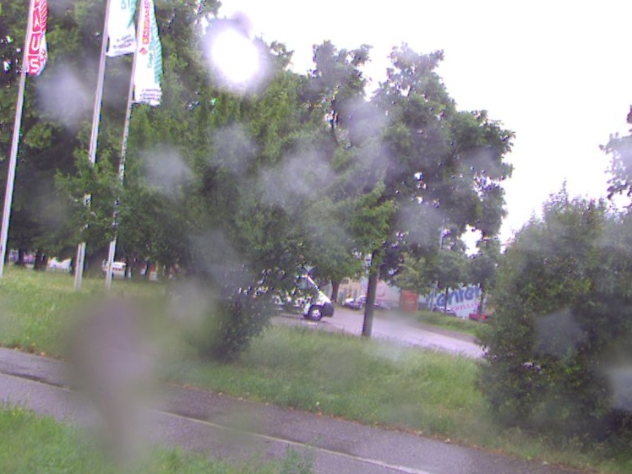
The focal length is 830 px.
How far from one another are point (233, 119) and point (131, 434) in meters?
5.28

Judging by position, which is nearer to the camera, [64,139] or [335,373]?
[335,373]

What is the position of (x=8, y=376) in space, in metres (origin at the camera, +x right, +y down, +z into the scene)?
(-3.91, 1.70, 10.32)

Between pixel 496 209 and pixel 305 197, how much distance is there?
8.13 meters

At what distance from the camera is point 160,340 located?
1547cm

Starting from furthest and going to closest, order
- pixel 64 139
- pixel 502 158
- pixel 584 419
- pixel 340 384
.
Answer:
pixel 64 139 → pixel 502 158 → pixel 340 384 → pixel 584 419

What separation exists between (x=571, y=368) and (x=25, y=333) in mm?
9029

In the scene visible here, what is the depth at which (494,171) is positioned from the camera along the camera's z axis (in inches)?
771

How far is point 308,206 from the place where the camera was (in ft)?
45.1

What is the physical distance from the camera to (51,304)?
1839 centimetres

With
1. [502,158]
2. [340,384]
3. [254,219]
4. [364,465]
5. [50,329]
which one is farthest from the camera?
[502,158]

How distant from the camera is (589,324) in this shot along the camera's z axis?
9.36m

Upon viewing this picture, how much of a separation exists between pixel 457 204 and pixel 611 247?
29.7ft

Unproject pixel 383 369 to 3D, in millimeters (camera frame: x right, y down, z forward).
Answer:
(1122, 2162, 13969)

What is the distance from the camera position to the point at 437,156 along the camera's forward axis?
63.2ft

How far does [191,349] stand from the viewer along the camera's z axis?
50.1ft

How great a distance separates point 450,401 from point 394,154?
739cm

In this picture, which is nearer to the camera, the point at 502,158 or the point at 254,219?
the point at 254,219

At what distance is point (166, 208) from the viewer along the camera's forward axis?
1208 cm

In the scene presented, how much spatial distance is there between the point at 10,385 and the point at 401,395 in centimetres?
508

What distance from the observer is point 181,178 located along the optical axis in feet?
40.5

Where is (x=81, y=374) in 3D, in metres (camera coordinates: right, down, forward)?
(-3.25, 1.83, 11.31)

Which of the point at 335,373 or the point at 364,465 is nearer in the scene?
the point at 364,465
